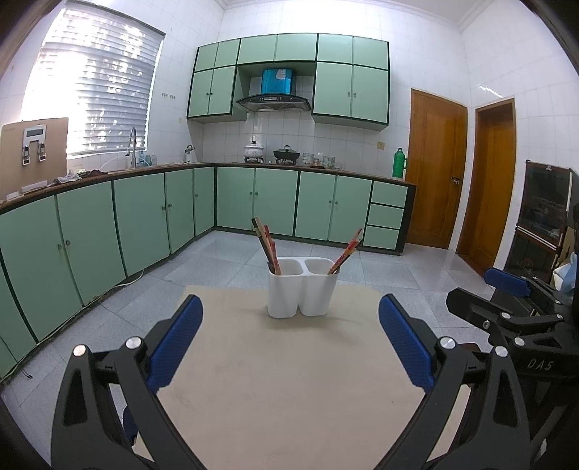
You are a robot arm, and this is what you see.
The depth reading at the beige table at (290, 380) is 0.32 meters.
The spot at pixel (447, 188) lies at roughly 2.37 meters from the camera.
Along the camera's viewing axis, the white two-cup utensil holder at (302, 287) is 0.46 meters out.
